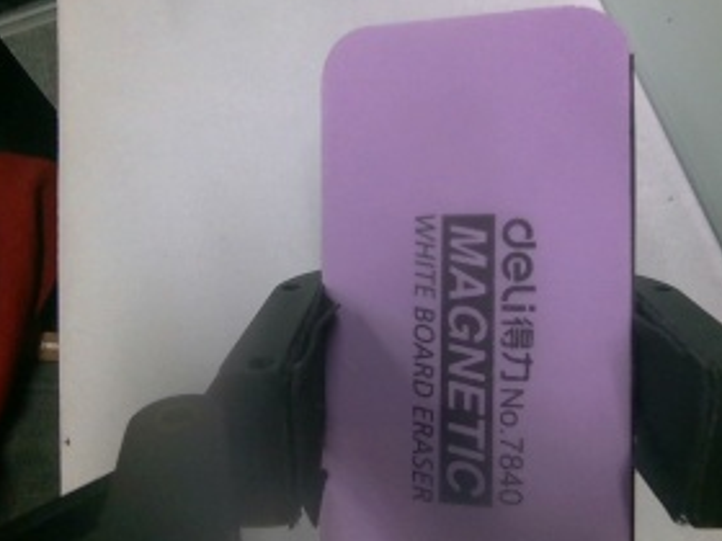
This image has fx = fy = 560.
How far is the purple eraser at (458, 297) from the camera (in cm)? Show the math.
True size ≈ 4.6 cm
Edges: (333, 297), (630, 297)
Size in the image = 630 - 333 = 297 px
Depth = focal length · true size / size in the image = 560 · 4.6 / 297 = 8.7 cm
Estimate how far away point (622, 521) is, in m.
0.081
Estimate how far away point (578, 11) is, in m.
0.083
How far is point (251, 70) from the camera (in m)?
0.186
